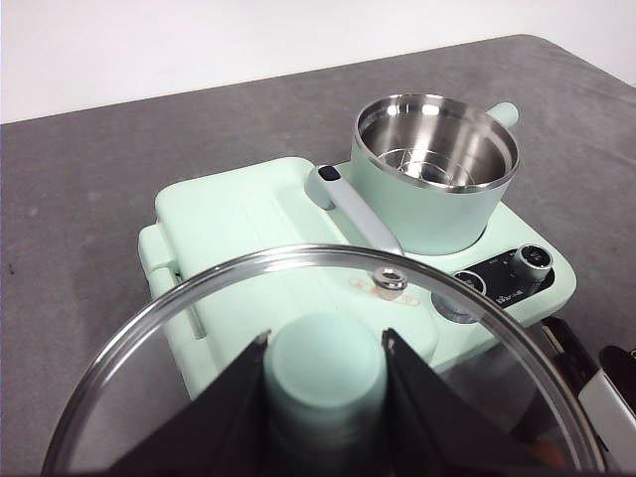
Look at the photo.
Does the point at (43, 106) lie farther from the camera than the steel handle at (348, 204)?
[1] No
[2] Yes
[2] Yes
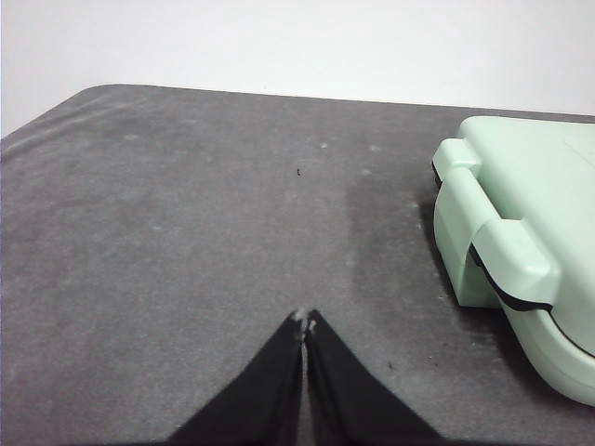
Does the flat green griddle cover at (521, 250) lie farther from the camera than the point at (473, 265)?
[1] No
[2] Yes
[1] No
